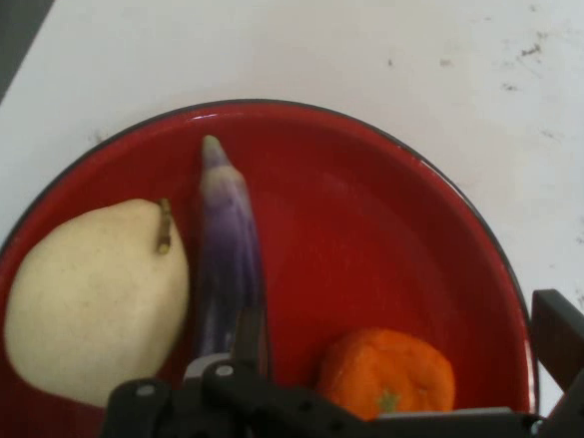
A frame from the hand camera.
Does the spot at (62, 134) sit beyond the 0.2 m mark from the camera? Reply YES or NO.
YES
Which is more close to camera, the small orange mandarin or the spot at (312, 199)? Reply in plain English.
For the small orange mandarin versus the spot at (312, 199), closer to the camera is the small orange mandarin.
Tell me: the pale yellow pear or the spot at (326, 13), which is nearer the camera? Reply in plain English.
Between the spot at (326, 13) and the pale yellow pear, the nearer to the camera turns out to be the pale yellow pear.
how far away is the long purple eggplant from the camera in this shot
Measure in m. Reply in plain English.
The distance between the lens and the long purple eggplant is 0.27 m.
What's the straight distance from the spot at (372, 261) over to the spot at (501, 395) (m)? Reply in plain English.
The 3D distance between the spot at (372, 261) and the spot at (501, 395) comes to 0.08 m.
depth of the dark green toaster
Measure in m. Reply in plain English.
I can't see the dark green toaster here.
